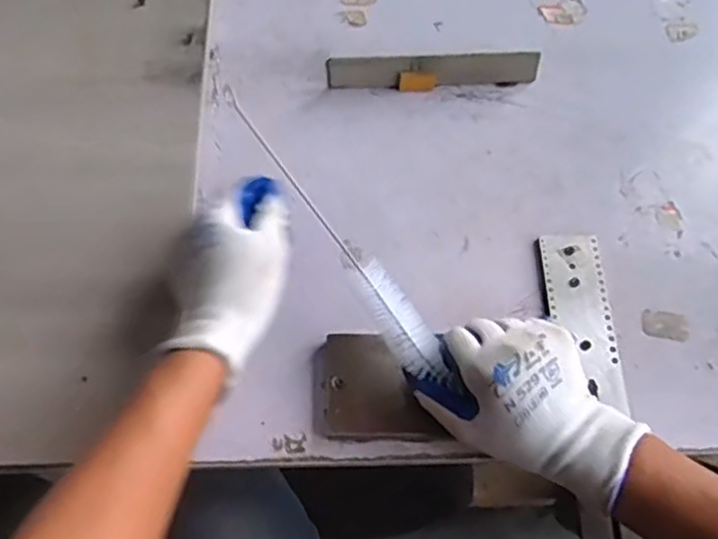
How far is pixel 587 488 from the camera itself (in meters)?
0.442

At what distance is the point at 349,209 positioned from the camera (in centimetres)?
59.7

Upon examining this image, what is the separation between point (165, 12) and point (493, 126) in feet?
1.133

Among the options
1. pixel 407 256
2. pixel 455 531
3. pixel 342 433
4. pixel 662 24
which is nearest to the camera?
pixel 342 433

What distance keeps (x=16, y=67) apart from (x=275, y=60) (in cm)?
24.7

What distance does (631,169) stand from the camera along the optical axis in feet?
2.033

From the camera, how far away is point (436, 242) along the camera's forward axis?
58.5cm

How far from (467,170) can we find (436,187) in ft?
0.111

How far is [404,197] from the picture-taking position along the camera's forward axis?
0.605 m

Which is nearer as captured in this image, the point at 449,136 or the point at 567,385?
the point at 567,385

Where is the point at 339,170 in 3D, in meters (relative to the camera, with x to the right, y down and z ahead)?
(-0.018, -0.089, 0.613)

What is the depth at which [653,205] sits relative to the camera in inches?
23.62

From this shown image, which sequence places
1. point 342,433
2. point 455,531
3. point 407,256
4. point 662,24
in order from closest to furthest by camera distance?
point 342,433, point 407,256, point 662,24, point 455,531

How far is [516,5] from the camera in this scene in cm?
71.7

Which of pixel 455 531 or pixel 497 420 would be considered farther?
pixel 455 531

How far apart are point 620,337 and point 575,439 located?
0.418 feet

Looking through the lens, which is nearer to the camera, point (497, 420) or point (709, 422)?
point (497, 420)

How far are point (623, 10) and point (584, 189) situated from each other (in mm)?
243

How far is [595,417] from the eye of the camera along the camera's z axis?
0.453 m

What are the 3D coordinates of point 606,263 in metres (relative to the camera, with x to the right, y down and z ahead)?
(0.208, -0.005, 0.571)

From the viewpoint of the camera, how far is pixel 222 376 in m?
0.423

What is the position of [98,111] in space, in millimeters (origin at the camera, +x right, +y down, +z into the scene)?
(-244, -148, 636)
